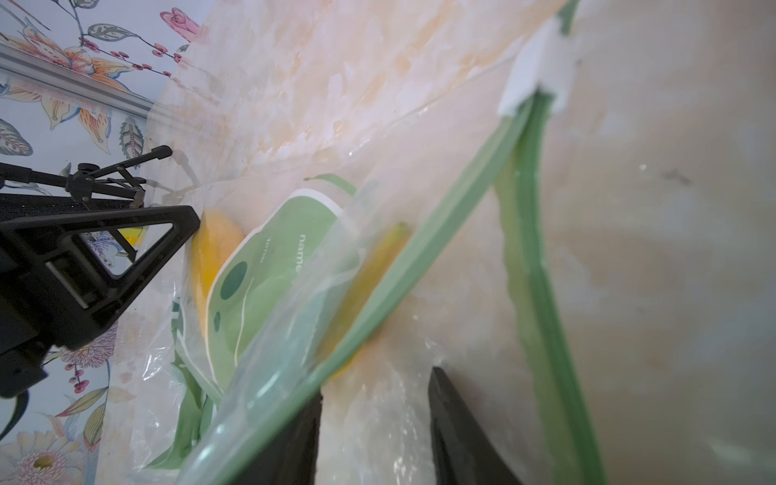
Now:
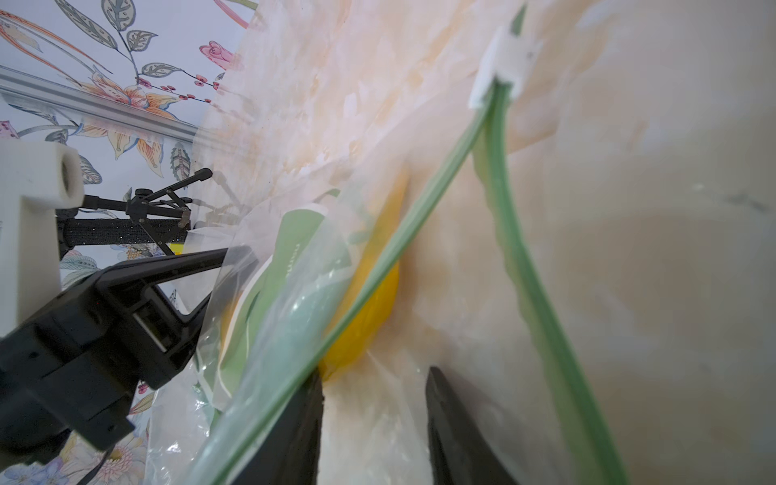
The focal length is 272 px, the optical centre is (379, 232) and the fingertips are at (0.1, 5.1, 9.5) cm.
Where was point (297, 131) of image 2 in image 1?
[275, 110]
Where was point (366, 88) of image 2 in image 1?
[353, 70]
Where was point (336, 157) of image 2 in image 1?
[319, 136]
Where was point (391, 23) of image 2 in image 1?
[380, 8]
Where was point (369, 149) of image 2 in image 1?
[355, 130]
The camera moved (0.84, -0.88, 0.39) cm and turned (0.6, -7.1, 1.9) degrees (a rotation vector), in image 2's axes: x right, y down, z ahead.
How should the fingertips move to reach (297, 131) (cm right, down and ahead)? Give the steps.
Match in image 1: (275, 110)
Lens distortion: small
Corrected for the turn = (275, 110) rotated by (-0.6, 7.1, -1.9) degrees = (309, 121)
Shift in x = 309 - 297 = 12 px
Pixels from centre = 309 - 379 = -70 px
Depth = (focal length * move right - pixels from centre * move ahead) / shift = (272 * 0.84 - (-70) * 0.39) / 12 = (228.48 - (-27.3)) / 12 = 255.78 / 12 = 21.3 cm
Right of the camera: about -6.4 cm
Down from the camera: about -7.3 cm
Offset = (right, down, depth) - fingertips = (-6.4, -7.3, 21.3) - (0.1, 5.1, 9.5) = (-6.5, -12.4, 11.8) cm
Is that point where the fingertips would close? no
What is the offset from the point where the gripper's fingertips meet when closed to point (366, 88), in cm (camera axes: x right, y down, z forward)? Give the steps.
Match in image 1: (353, 70)
Lens distortion: small
Corrected for the turn = (353, 70) rotated by (-0.6, 7.1, -1.9) degrees = (382, 75)
Shift in x = 382 - 366 = 16 px
Pixels from centre = 382 - 379 = 3 px
Depth = (focal length * move right - pixels from centre * move ahead) / shift = (272 * 0.84 - 3 * 0.39) / 16 = (228.48 - 1.17) / 16 = 227.31 / 16 = 14.2 cm
Right of the camera: about -0.6 cm
Down from the camera: about -7.0 cm
Offset = (right, down, depth) - fingertips = (-0.6, -7.0, 14.2) - (0.1, 5.1, 9.5) = (-0.7, -12.1, 4.7) cm
Is that point where the fingertips would close? no
